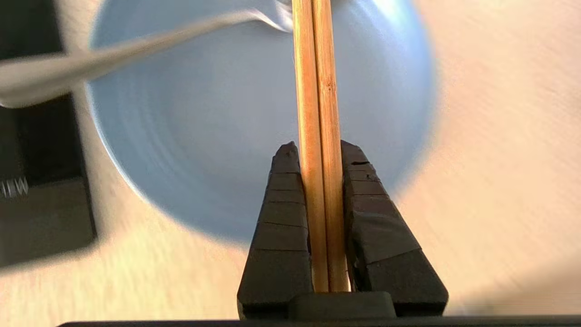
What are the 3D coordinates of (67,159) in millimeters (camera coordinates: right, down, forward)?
(-133, -5, 175)

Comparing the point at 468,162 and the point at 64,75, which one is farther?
the point at 468,162

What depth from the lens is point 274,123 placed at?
19.4 centimetres

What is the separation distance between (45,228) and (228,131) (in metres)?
0.121

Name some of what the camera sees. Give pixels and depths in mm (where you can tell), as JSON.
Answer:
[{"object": "chopsticks", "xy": [318, 91]}, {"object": "fork", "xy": [136, 43], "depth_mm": 168}]

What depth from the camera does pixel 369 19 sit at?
7.90 inches

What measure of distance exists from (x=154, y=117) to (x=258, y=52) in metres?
0.078

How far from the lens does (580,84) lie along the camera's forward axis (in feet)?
0.791

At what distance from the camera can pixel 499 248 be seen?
0.223 metres

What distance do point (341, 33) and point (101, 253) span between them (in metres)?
0.211

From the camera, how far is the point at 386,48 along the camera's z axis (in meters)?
0.201

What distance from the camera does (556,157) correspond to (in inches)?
9.24

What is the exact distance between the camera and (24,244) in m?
0.169

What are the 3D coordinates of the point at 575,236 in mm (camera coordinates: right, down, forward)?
(225, 54, 231)

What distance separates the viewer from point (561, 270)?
22.5cm

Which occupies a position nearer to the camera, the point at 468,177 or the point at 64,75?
the point at 64,75

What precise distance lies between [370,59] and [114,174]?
0.605ft
